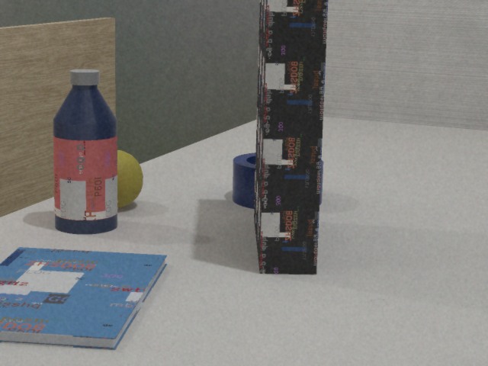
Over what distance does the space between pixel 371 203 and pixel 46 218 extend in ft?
1.246

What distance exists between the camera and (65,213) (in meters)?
1.021

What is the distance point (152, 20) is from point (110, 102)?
1777 millimetres

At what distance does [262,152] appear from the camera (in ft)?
2.935

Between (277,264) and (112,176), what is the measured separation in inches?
8.69

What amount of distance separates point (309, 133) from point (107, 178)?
246 millimetres

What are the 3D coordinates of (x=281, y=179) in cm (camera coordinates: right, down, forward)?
(3.4, -0.3, 88.9)

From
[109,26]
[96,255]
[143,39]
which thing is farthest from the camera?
[143,39]

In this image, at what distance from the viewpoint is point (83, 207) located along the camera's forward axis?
1015 millimetres

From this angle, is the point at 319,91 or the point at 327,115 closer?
the point at 319,91

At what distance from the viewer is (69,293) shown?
81.8 centimetres

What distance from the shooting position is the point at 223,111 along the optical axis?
3.722 m

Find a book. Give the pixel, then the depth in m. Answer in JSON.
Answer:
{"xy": [73, 296], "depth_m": 0.811}

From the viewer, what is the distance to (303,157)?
88.5 centimetres

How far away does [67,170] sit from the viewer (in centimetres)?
101.0

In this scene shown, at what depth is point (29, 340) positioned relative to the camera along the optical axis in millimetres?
735

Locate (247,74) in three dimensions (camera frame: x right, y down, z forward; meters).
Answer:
(0.013, -0.402, 3.675)

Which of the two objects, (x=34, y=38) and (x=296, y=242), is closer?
(x=296, y=242)
